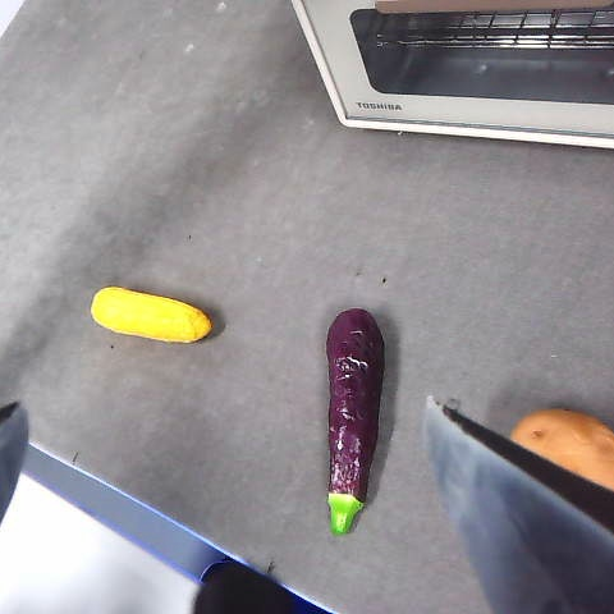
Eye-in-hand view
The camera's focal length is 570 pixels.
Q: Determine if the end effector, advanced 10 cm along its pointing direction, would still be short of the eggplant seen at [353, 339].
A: Yes
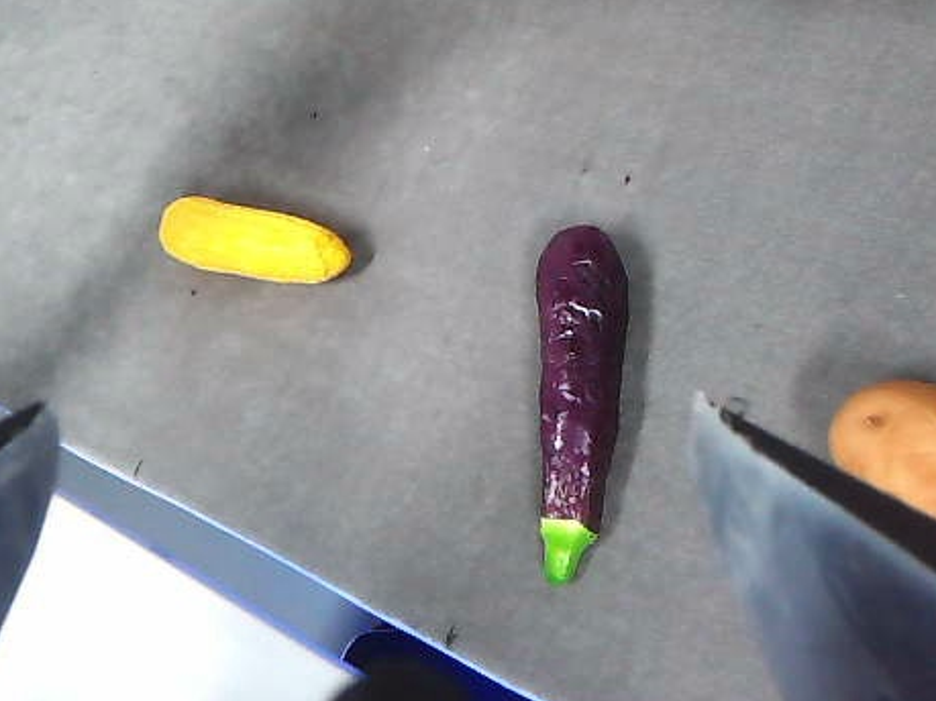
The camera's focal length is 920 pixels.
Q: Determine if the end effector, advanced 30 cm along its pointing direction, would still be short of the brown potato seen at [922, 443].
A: No
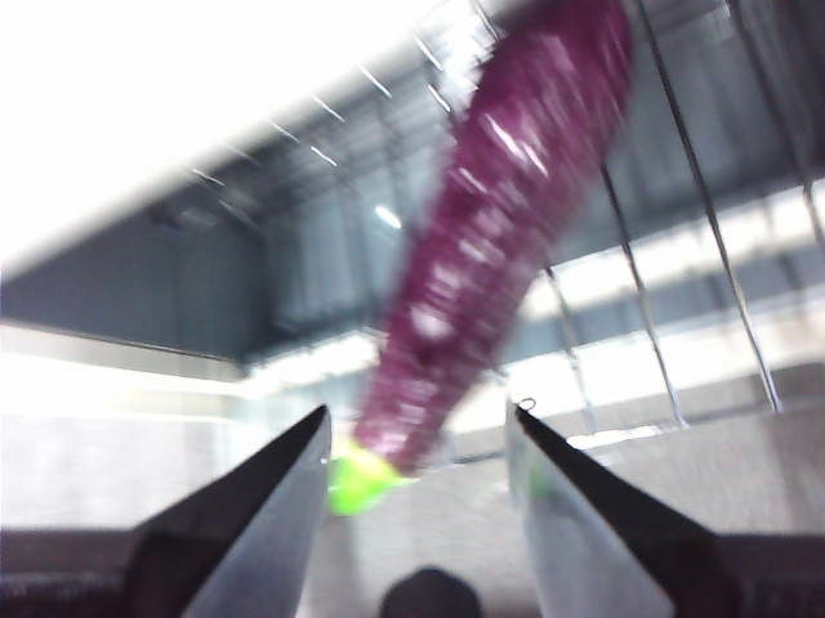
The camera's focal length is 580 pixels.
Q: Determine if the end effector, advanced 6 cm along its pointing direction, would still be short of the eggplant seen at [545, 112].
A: No
